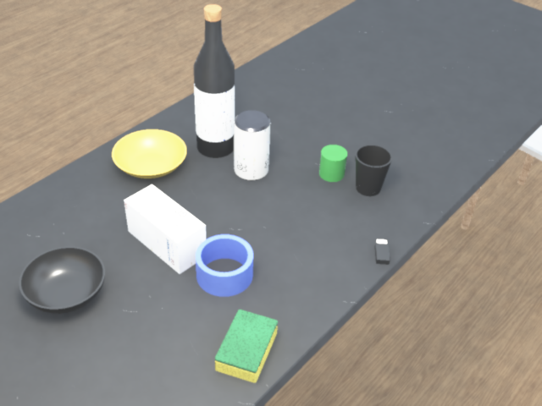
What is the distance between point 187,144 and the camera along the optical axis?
4.695ft

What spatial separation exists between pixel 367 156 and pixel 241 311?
423 millimetres

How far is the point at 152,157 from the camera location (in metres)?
1.388

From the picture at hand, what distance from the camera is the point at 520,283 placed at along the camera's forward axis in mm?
2397

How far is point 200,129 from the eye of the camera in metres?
1.369

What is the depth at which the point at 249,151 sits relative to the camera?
4.274 ft

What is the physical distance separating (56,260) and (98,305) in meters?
0.111

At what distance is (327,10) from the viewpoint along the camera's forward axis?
12.497ft

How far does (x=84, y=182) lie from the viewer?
133.4 centimetres

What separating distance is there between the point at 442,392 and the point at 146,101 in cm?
178.6

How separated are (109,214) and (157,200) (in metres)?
0.129

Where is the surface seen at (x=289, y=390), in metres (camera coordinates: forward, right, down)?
(2.058, 0.053, 0.545)

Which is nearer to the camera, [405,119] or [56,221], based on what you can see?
[56,221]

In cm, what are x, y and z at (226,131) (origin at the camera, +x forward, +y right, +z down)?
(136.7, -8.6, -13.8)

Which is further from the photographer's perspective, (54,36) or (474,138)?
(54,36)

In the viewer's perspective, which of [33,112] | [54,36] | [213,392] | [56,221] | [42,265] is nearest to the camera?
[213,392]

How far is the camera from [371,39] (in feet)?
5.816
